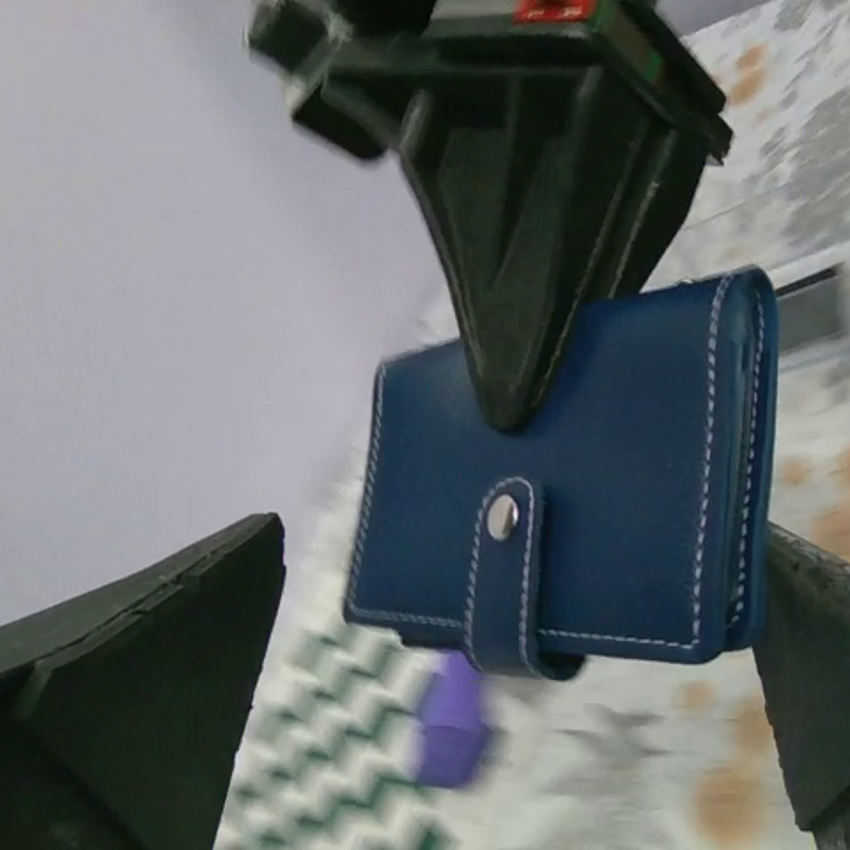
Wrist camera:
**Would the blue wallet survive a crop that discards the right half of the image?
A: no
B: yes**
A

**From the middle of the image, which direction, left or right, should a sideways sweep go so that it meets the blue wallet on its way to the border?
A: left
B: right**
B

